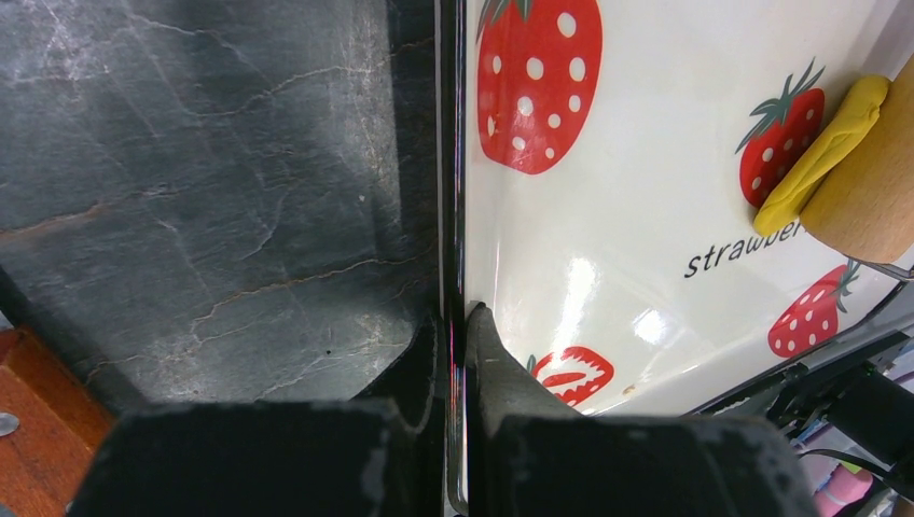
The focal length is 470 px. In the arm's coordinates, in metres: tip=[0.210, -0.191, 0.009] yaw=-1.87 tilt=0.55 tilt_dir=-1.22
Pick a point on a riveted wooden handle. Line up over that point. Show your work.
Riveted wooden handle: pixel (858, 212)
Going straight down, the gripper lands at: (452, 309)
Error right in the image ≈ 0.166 m
Error up in the image ≈ 0.012 m
Image right, in the arm's axes = (cos(yaw), sin(yaw)) = (cos(-1.87), sin(-1.87)) = (-0.295, -0.956)
Image up, in the arm's axes = (-sin(yaw), cos(yaw)) = (0.956, -0.295)
Move = error right · image right + error up · image up = 0.166 · (-0.295, -0.956) + 0.012 · (0.956, -0.295) = (-0.037, -0.162) m
New position = tip + move = (0.210, -0.191) + (-0.037, -0.162) = (0.173, -0.353) m
Distance to move = √((-0.037)² + (-0.162)²) = 0.166 m
Lined up before the move (within 0.02 m)? 0.166 ≥ 0.02, so no
